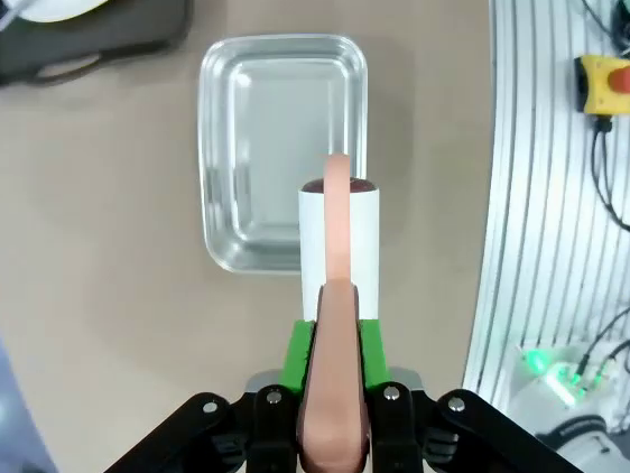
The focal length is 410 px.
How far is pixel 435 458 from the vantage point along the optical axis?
0.103 meters

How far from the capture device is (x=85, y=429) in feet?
1.498

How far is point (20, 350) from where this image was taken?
0.429 metres

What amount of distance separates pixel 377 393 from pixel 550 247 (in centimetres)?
51.6

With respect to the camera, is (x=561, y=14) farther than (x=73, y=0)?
Yes

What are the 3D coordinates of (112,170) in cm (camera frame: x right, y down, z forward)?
(-19.9, -6.4, 36.4)

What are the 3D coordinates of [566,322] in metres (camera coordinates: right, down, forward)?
(0.391, 0.135, 0.542)

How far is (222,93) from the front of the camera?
30.9 centimetres

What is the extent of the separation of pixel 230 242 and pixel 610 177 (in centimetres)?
52.7

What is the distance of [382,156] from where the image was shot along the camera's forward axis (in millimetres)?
351

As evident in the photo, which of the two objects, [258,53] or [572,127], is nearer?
[258,53]

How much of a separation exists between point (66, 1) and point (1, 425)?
7.561 feet

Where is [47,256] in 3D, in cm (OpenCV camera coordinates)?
(-30.2, 2.2, 39.1)

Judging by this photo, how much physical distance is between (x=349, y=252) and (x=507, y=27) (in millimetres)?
451

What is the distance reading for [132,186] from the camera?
0.367m

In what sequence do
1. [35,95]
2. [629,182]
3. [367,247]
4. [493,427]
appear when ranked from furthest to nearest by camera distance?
[629,182]
[35,95]
[367,247]
[493,427]

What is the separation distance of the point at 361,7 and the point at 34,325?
1.672ft

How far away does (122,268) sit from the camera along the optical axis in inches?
15.35

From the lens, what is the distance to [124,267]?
1.277 ft

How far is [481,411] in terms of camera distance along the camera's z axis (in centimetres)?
9.8

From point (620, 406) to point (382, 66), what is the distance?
0.743 m

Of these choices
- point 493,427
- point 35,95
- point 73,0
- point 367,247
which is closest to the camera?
point 493,427

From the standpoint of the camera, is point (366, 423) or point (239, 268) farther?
point (239, 268)
